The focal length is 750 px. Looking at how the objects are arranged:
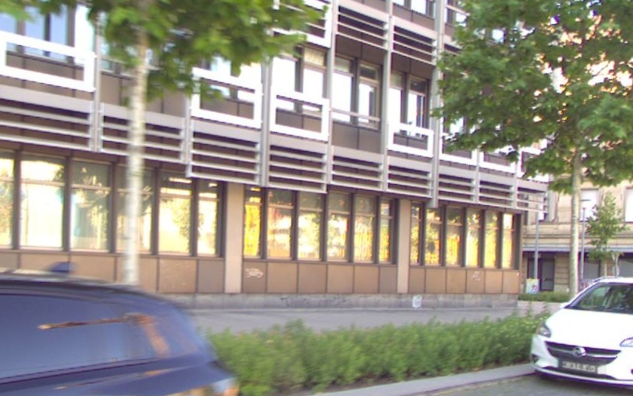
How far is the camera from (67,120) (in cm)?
1635

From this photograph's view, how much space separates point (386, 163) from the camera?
75.8 ft

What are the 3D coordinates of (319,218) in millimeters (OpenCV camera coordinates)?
(56, 601, 22989)

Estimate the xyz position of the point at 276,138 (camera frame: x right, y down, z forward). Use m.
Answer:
(-1.08, -1.48, 19.72)

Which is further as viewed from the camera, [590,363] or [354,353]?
[590,363]

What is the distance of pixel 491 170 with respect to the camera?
89.4 ft

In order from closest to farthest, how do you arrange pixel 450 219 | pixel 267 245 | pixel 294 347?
pixel 294 347
pixel 267 245
pixel 450 219

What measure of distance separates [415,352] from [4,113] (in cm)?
1007

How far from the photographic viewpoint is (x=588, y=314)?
1069cm

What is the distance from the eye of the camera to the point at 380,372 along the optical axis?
9840 millimetres

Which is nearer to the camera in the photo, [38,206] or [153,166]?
[38,206]

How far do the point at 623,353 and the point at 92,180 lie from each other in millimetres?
11765

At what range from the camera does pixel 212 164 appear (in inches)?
709

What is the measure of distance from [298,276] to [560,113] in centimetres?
860

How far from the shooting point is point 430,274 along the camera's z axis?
2648cm

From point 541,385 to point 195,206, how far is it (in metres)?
10.9

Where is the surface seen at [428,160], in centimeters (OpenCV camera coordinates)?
(336, -109, 2467)

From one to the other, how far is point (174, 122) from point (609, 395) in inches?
429

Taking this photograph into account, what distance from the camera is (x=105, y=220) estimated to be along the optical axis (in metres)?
17.4

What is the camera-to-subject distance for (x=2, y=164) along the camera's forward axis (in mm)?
15526

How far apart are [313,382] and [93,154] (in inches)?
395

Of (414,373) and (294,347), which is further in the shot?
(414,373)

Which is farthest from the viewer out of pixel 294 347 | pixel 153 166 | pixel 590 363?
pixel 153 166
